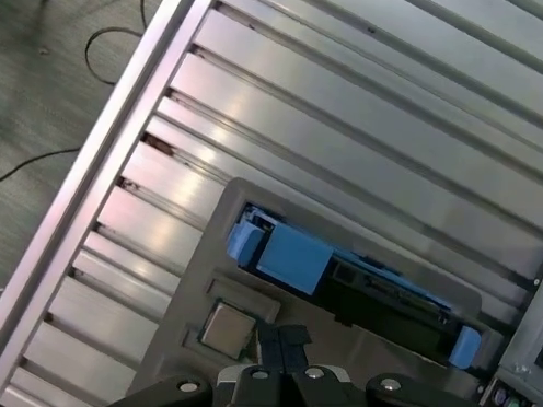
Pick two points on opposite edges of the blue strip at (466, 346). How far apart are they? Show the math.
True span ≈ 1.7 cm
Edges: (457, 367), (474, 329)
Span in pixels = sqrt((474 - 457)^2 + (367 - 329)^2) = 42 px
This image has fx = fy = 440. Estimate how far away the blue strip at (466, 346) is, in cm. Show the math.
Depth = focal length * true span / span in pixels = 440 * 1.7 / 42 = 17.8 cm
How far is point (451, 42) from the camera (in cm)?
34.7
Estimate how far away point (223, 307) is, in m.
0.316
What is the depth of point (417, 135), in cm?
34.4
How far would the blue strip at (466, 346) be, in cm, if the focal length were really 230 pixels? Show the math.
Depth = focal length * true span / span in pixels = 230 * 1.7 / 42 = 9.3 cm
